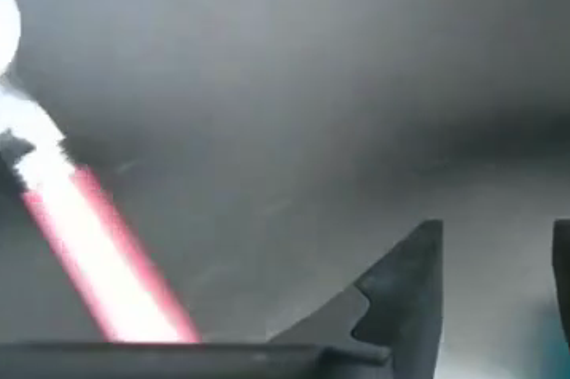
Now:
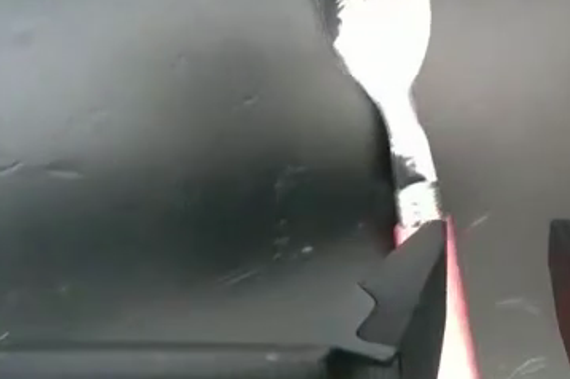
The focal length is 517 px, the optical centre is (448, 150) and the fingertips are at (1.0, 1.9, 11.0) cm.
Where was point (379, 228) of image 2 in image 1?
[12, 191]
